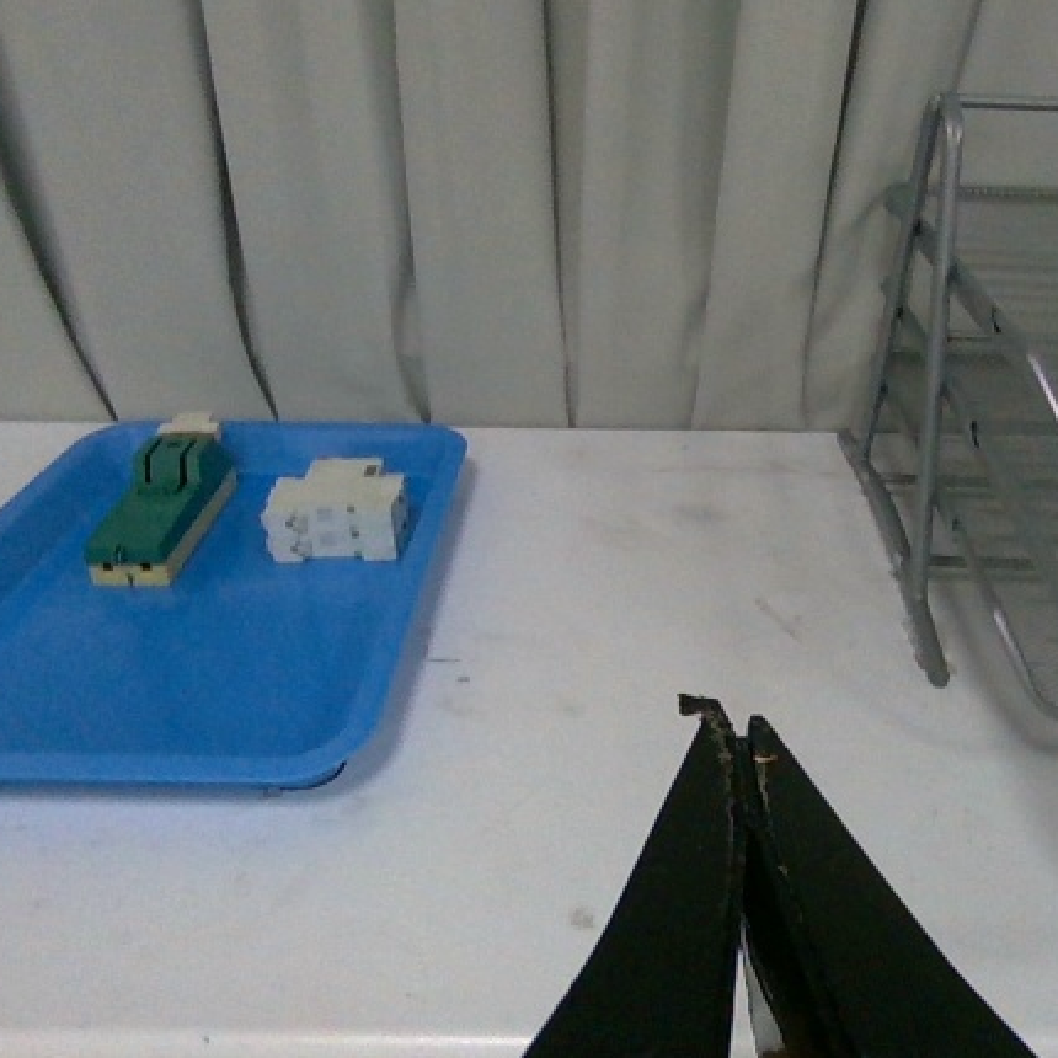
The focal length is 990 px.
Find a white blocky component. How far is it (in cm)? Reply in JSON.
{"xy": [345, 510], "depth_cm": 58.6}
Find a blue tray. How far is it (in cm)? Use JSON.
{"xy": [11, 670], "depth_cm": 50.9}
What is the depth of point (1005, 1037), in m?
0.062
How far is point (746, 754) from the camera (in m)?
0.090
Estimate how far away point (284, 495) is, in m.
0.595
